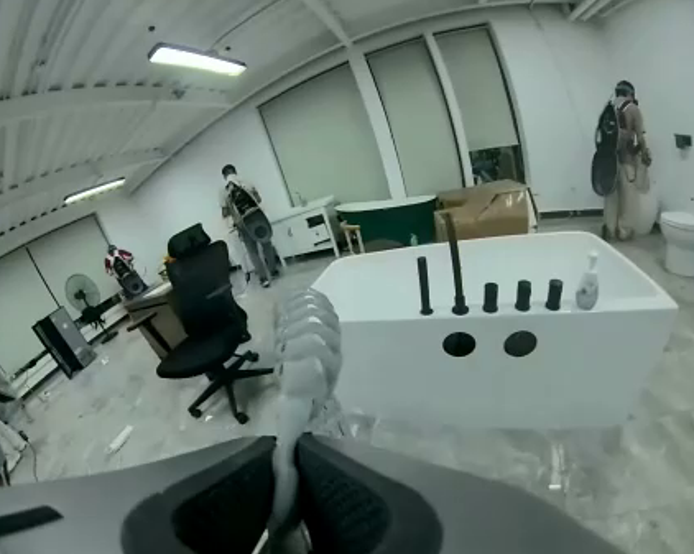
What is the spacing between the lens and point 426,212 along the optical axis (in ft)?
9.43

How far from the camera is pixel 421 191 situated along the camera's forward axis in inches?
139.57

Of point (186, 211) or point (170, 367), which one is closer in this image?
point (170, 367)

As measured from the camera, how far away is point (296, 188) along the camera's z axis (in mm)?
3927

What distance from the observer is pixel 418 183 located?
11.531 feet

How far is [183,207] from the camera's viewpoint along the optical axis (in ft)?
14.16

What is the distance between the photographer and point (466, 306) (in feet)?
2.56

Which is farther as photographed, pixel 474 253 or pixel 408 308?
pixel 474 253

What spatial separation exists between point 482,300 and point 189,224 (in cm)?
524.8

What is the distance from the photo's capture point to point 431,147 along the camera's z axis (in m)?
3.28

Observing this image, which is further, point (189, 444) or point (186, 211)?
point (186, 211)

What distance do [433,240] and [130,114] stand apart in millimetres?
4049

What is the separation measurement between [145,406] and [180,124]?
4.25 meters

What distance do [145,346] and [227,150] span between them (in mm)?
3347

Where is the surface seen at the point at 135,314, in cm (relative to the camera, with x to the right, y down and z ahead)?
(-182.1, 27.5, 165.9)

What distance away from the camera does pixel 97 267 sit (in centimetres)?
372.5

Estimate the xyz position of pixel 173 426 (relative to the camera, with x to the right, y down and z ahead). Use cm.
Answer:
(-110.2, 96.8, 117.5)

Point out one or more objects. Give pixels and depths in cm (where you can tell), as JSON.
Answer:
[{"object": "mat", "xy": [303, 352]}, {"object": "bathtub", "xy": [497, 334], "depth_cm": 74.9}]
